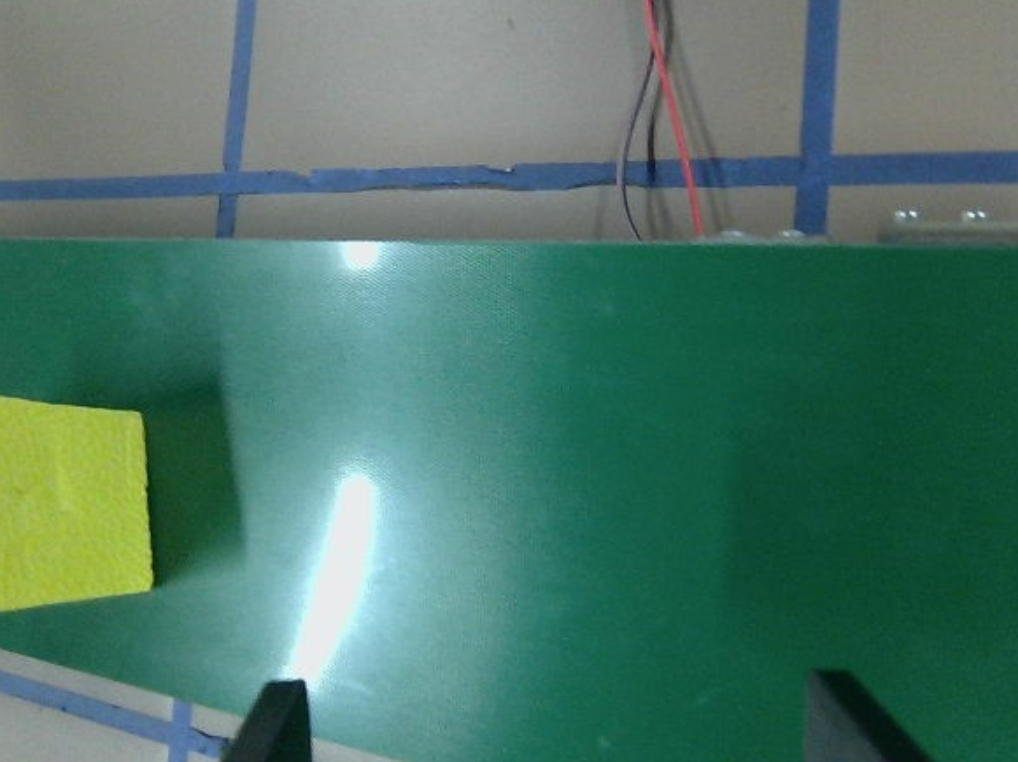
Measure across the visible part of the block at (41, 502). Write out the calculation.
Physical span ≈ 5.8 cm
Endpoints: (41, 403), (41, 605)
Apparent span = 605 - 403 = 202 px
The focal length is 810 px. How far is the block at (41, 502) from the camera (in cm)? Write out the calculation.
Depth = focal length · physical span / apparent span = 810 · 5.8 / 202 = 23.3 cm
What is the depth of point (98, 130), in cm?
37.9
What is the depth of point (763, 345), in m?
0.203
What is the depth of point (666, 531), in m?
0.210
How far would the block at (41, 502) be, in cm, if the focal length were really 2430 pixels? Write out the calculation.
Depth = focal length · physical span / apparent span = 2430 · 5.8 / 202 = 69.8 cm
